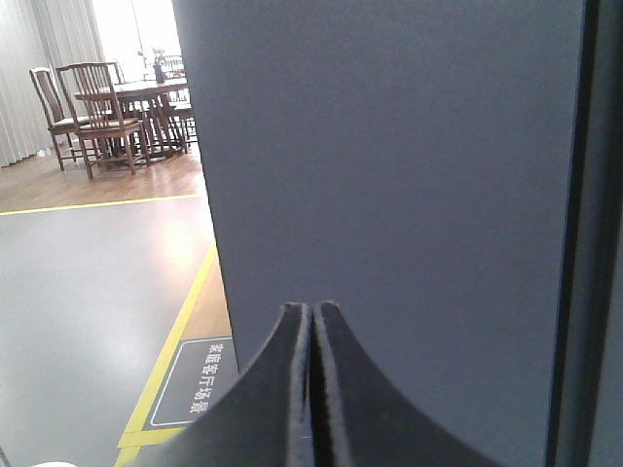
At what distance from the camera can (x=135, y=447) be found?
138.1 centimetres

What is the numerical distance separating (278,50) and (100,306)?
80.81 inches

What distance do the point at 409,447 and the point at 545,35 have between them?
455 mm

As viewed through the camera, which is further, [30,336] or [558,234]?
[30,336]

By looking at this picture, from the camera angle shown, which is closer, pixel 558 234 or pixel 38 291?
pixel 558 234

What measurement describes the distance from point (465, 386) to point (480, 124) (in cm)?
30.8

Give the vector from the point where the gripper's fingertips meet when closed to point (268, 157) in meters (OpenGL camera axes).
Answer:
(-0.039, 0.090, -0.345)

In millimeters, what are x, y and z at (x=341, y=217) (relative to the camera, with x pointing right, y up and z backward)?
(33, 2, -488)

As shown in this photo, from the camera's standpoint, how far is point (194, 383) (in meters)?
1.605

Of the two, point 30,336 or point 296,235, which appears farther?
point 30,336

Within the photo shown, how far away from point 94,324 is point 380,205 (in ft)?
6.257

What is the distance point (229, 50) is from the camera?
0.430 m

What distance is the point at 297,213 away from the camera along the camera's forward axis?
486 mm

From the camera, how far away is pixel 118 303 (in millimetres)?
2203

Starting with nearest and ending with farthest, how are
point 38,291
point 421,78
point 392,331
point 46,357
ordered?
point 421,78
point 392,331
point 46,357
point 38,291

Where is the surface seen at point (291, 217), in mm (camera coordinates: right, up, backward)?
(-17, 2, -488)

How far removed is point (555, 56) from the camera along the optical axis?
432 millimetres

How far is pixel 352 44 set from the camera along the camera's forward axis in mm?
428

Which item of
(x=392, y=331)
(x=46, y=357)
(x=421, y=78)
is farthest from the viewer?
(x=46, y=357)

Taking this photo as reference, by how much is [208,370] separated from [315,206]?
133.8 centimetres

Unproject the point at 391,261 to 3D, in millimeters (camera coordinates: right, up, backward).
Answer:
(88, -44, -507)

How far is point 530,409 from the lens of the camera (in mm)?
580

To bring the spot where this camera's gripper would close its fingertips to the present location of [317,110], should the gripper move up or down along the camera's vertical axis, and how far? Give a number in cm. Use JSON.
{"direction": "up", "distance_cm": 13.2}

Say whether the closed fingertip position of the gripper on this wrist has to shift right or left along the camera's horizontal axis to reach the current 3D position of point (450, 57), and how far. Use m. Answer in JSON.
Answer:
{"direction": "right", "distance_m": 0.127}

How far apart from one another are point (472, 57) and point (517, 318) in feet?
0.941

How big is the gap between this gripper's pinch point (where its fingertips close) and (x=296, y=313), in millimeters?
15

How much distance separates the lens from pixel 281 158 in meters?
0.465
